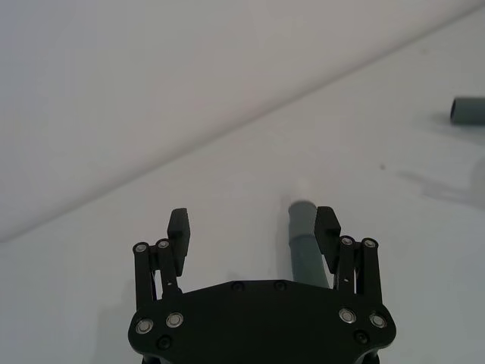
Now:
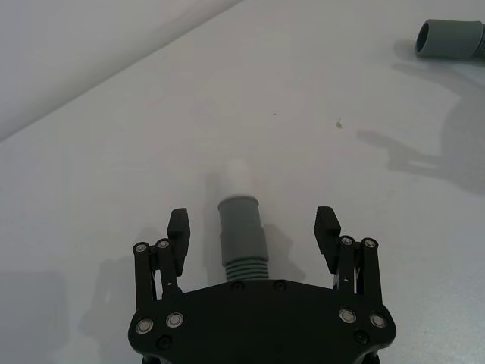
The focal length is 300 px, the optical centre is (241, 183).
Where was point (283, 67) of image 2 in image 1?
[341, 131]
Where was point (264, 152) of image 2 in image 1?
[323, 182]
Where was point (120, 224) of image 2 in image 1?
[223, 216]
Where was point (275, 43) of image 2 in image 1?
[335, 116]
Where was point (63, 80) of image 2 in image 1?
[193, 136]
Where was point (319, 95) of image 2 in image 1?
[367, 148]
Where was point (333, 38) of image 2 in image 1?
[381, 112]
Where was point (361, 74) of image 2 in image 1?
[402, 135]
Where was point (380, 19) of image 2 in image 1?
[420, 99]
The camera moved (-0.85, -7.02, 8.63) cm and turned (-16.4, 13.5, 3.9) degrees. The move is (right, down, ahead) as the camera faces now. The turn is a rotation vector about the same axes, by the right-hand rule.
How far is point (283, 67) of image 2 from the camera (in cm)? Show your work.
Match in image 1: (341, 131)
Lens distortion: small
With the camera's turn undone = (341, 131) rotated by (16.4, -13.5, -3.9) degrees = (265, 35)
Disparity in y = 35 − 67 = -32 px
Pixels from centre = 35 − 183 = -148 px
Depth = (focal length × move down − pixels from centre × move ahead) / disparity = (300 × (-7.02) − (-148) × 8.63) / (-32) = (-2106 − (-1277.24)) / (-32) = -828.76 / (-32) = 25.9 cm
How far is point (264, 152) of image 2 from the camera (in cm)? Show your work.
Match in image 1: (323, 182)
Lens distortion: small
With the camera's turn undone = (323, 182) rotated by (16.4, -13.5, -3.9) degrees = (249, 92)
Disparity in y = 92 − 152 = -60 px
Pixels from centre = 92 − 183 = -91 px
Depth = (focal length × move down − pixels from centre × move ahead) / disparity = (300 × (-7.02) − (-91) × 8.63) / (-60) = (-2106 − (-785.33)) / (-60) = -1320.67 / (-60) = 22.0 cm
